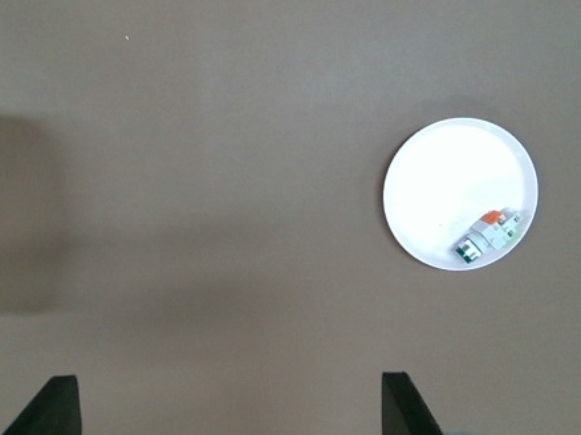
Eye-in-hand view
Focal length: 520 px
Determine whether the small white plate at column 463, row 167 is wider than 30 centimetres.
nope
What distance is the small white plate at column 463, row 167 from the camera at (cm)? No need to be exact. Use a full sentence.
In this image, the depth of the small white plate at column 463, row 167 is roughly 62 centimetres.
